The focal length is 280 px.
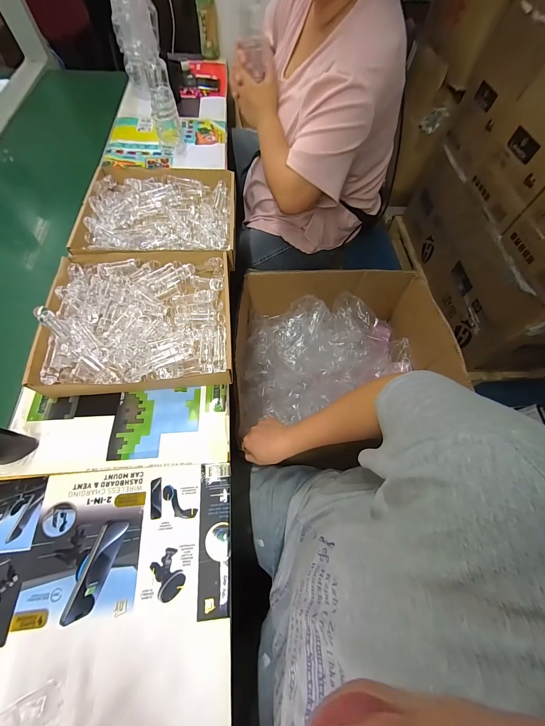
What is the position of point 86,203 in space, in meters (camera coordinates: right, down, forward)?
(-0.387, -0.332, 0.584)

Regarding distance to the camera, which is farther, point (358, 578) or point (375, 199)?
point (375, 199)

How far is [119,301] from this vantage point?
0.49 meters

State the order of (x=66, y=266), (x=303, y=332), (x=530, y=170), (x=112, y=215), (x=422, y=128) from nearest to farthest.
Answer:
(x=66, y=266), (x=112, y=215), (x=303, y=332), (x=530, y=170), (x=422, y=128)

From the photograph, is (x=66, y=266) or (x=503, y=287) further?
(x=503, y=287)

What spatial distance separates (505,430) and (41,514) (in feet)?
1.74

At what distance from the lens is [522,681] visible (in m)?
0.12

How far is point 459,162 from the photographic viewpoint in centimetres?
126.3

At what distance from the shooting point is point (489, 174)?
3.606 ft

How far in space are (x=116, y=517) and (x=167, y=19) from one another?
6.053 feet

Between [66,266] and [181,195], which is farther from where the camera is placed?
[181,195]

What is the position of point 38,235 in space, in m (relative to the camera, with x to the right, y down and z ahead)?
(-0.768, -0.418, 0.920)

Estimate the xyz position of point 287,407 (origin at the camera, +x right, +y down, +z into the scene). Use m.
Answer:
(0.043, 0.128, 0.812)

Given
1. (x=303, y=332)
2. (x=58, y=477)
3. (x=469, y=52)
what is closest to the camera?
(x=58, y=477)

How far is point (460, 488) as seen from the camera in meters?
0.16

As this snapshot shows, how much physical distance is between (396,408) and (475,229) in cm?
126.6

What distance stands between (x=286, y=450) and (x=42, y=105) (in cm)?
140.1

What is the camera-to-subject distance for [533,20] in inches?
36.89

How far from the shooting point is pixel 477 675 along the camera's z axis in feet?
0.44

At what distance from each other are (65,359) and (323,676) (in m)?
0.49

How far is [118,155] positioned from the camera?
2.534 ft

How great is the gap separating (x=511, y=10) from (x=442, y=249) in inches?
31.56

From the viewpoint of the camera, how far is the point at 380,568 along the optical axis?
0.21 metres
